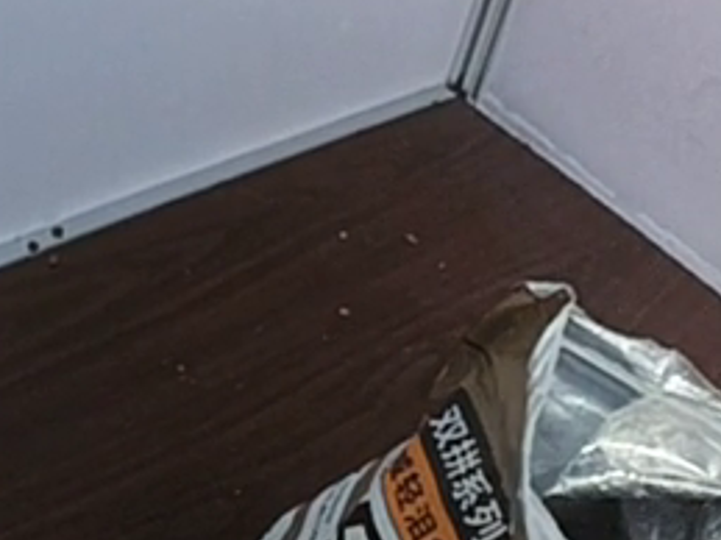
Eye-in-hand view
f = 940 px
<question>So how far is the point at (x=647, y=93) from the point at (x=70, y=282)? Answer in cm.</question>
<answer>57.1</answer>
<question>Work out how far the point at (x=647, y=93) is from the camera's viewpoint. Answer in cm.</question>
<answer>88.2</answer>
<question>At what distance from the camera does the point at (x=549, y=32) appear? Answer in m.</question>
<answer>0.931</answer>
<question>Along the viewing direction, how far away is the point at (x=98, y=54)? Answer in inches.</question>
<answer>24.7</answer>
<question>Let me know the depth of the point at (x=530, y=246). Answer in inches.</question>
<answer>31.8</answer>
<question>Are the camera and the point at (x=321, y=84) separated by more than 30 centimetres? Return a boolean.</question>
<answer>True</answer>
